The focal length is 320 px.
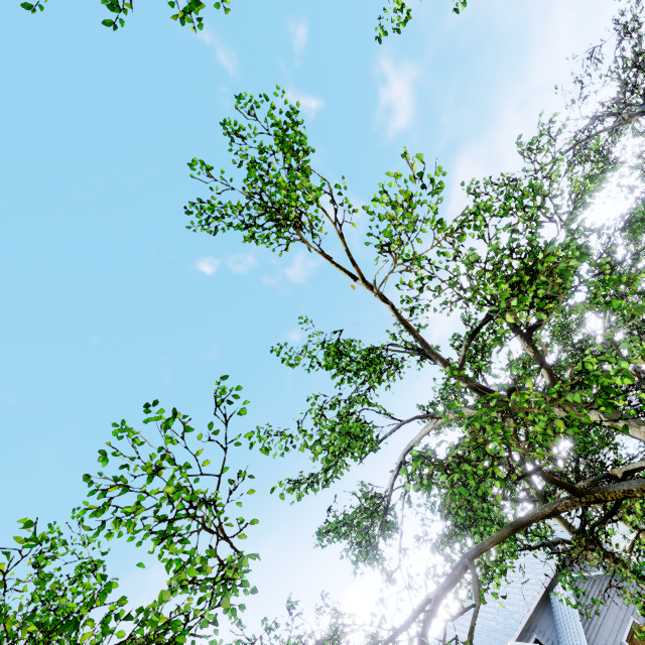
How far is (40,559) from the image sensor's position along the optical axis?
3.26 metres

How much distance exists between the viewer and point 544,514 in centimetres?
637

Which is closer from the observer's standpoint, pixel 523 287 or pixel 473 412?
pixel 523 287

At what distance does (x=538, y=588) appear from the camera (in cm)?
2219

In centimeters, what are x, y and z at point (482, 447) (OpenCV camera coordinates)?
(241, 189, 487)

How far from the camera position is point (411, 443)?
11125 millimetres

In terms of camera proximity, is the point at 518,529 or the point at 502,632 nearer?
the point at 518,529

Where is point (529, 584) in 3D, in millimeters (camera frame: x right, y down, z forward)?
(14800, 18690, 23047)

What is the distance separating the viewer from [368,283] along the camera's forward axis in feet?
26.7

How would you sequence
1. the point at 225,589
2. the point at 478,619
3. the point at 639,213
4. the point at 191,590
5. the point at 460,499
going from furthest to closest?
the point at 478,619
the point at 460,499
the point at 639,213
the point at 191,590
the point at 225,589

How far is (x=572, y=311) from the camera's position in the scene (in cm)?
711

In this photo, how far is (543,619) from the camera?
69.2ft

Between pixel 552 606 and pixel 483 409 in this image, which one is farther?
pixel 552 606

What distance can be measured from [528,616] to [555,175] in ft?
88.6

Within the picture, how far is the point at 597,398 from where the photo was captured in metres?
4.24

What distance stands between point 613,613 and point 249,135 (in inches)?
1215

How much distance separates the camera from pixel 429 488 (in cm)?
457

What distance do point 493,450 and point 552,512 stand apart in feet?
8.28

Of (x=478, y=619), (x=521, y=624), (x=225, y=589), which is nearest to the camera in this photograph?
(x=225, y=589)

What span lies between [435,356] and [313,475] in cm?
455

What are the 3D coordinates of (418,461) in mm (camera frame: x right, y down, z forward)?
(1237, 1781, 4145)

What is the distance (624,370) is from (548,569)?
1137 inches

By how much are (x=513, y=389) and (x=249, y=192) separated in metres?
8.46
